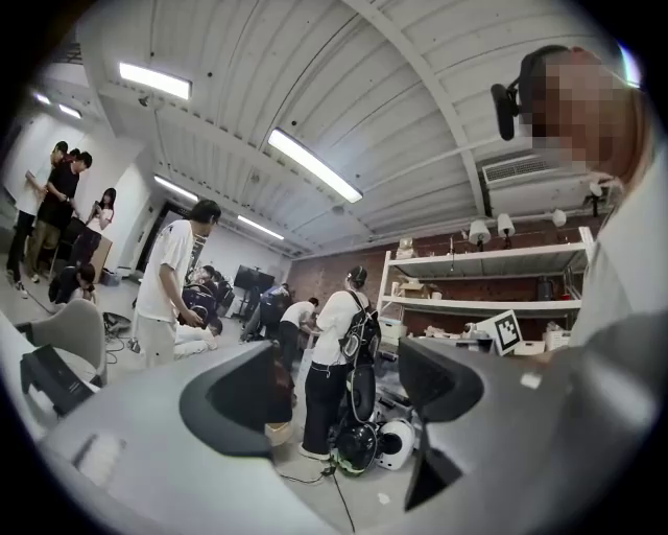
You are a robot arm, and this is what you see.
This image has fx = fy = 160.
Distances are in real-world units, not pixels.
the spot at pixel [374, 160] → the spot at pixel [317, 212] length: 1.64m.
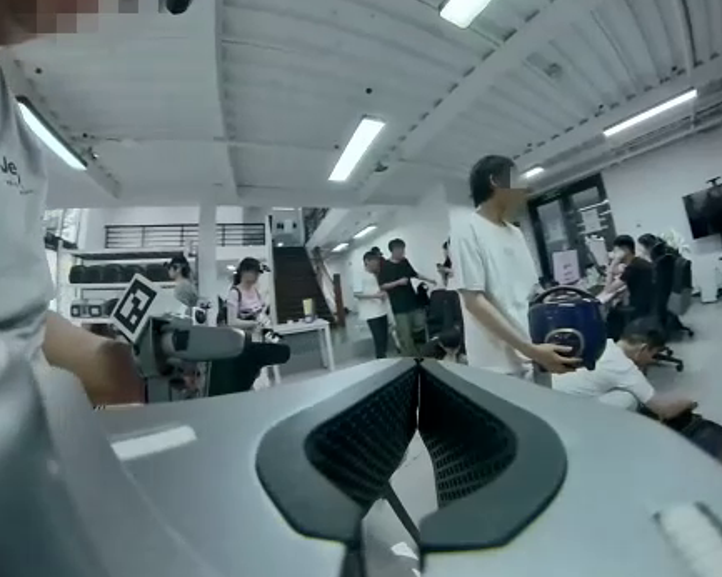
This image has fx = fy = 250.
the spot at pixel [267, 105] → the spot at pixel [577, 197] length: 5.17m.
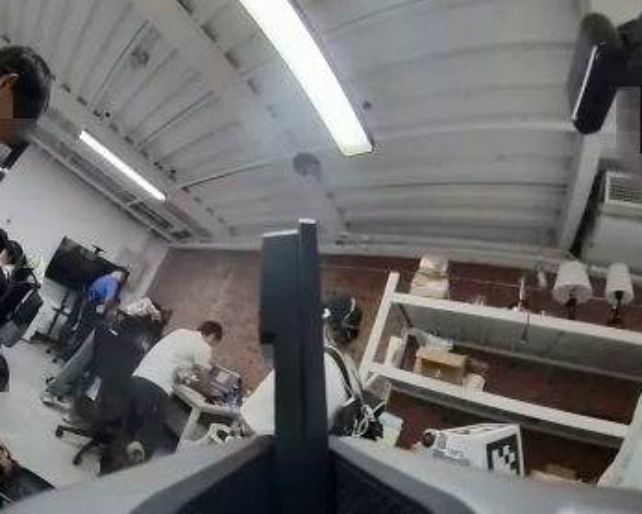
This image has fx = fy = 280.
the spot at pixel [356, 407] → the spot at pixel [208, 411] length: 1.53m.
